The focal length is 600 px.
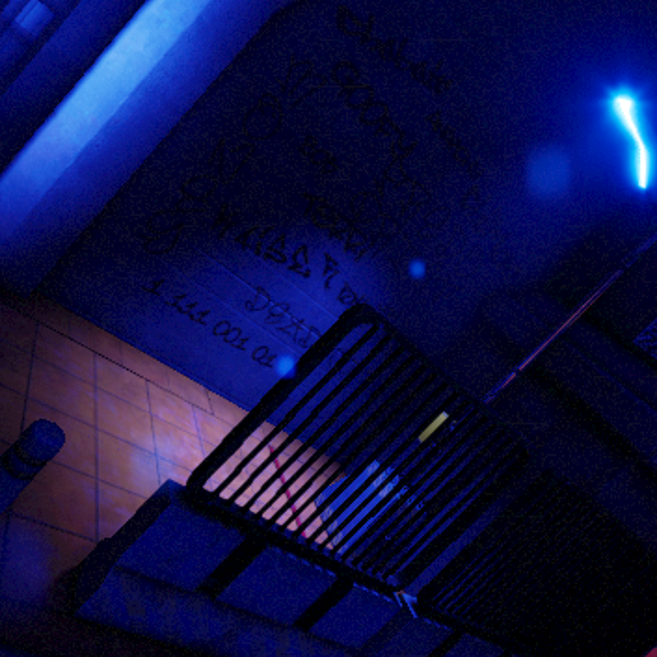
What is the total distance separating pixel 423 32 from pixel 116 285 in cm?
482

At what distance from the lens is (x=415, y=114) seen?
24.6 ft

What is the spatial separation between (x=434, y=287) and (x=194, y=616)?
5.90 m

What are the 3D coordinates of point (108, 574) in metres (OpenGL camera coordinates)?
(-1.44, -1.61, -4.08)

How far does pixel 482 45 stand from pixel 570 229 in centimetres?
341

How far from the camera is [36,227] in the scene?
6.47 m

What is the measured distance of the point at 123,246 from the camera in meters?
7.19

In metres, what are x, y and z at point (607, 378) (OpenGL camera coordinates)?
(3.53, -0.62, -7.34)

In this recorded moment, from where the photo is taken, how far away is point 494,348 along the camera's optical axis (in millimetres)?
9184

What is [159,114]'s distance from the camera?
6277 mm

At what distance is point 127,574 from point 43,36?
6721mm

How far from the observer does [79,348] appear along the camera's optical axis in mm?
6836

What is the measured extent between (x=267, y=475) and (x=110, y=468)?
2.60 m

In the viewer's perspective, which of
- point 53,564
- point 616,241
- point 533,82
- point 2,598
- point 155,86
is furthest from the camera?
point 616,241

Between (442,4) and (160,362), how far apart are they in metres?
5.73

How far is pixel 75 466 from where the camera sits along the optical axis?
5.27 metres

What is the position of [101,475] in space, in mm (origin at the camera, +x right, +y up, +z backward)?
(-1985, -1285, -5424)

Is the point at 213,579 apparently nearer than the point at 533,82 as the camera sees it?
Yes

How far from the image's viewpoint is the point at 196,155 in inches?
272

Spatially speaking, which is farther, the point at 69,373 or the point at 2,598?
the point at 69,373

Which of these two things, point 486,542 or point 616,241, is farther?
point 616,241

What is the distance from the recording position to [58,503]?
189 inches

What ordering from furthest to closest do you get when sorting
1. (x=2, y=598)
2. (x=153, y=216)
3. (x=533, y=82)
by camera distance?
(x=533, y=82) > (x=153, y=216) > (x=2, y=598)
